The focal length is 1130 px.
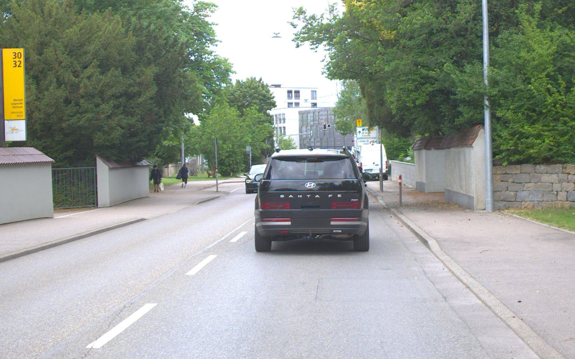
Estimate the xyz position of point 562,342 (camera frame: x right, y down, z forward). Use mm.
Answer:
(2287, 1352, 9388)

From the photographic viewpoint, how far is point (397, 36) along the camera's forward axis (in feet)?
104

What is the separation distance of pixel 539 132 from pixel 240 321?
18491 millimetres

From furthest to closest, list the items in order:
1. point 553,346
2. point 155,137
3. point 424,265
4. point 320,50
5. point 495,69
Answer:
point 155,137
point 320,50
point 495,69
point 424,265
point 553,346

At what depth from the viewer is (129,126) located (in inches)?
1668

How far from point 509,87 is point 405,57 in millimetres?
3642

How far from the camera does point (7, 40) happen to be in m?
43.9

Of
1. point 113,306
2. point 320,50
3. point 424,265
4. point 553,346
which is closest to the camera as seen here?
point 553,346

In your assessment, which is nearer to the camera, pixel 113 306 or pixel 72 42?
pixel 113 306

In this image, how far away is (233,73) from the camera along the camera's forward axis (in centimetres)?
7854

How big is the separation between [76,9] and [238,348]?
35.4 m

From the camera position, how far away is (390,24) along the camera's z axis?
30.6 meters

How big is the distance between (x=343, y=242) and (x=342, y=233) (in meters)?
0.13

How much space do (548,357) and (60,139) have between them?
117 ft

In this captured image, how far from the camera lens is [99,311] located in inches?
472

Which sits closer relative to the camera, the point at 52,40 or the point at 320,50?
the point at 320,50

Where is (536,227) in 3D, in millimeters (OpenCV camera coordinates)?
(5322, 1020, 24091)

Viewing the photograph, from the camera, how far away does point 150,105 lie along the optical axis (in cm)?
4347

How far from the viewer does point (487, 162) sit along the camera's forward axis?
95.3 ft

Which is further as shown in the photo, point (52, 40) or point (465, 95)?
point (52, 40)

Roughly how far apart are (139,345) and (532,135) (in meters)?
20.0

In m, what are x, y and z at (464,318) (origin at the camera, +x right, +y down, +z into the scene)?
(1.79, 1.40, 11.40)

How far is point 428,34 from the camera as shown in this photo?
28.9m
